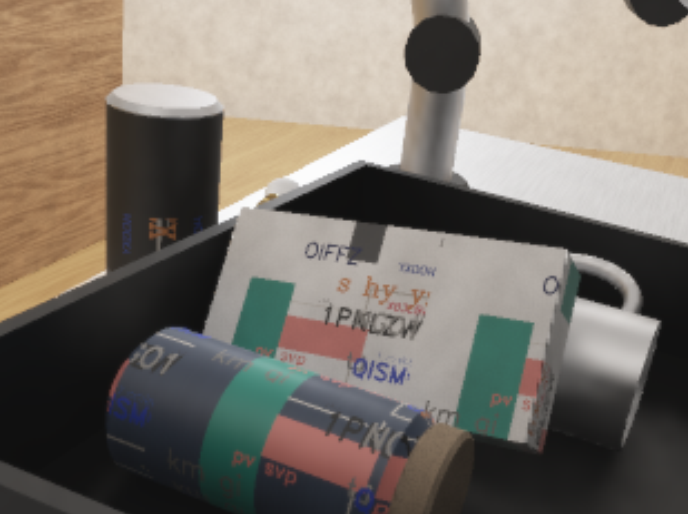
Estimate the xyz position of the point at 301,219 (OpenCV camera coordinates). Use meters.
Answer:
(-0.020, -0.018, 0.455)

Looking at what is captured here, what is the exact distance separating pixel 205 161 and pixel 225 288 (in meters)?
0.11

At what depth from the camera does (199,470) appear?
358mm

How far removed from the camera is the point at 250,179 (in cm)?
288.3

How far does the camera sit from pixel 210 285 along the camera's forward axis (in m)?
0.49

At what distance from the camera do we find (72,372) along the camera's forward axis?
0.40m

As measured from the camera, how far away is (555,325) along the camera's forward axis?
1.292ft

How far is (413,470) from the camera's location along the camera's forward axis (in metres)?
0.33

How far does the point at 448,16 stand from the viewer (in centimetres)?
69.3

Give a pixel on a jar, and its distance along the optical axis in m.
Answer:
(290,450), 0.342 m

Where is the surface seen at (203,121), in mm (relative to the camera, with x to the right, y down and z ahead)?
(-78, -76, 530)

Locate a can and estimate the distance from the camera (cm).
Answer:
(159, 167), 52.9 cm

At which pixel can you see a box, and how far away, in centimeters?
[406, 317], 41.5 centimeters

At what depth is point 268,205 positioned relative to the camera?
532 mm
